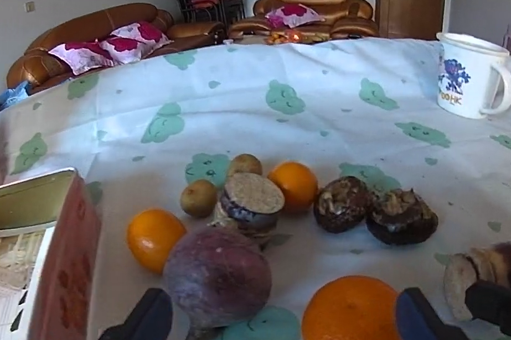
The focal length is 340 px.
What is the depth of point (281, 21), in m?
3.053
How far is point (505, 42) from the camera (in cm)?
173.9
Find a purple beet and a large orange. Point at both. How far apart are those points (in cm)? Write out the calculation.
Purple beet: pixel (218, 277), depth ≈ 13.6 cm
Large orange: pixel (352, 325), depth ≈ 12.3 cm
Offset in the image plane ≈ 5.6 cm
Depth offset = 13.6 − 12.3 = 1.3 cm
Distance = √(offset in the image plane² + depth offset²) = √(5.6² + 1.3²) = 5.7 cm
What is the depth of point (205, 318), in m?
0.141
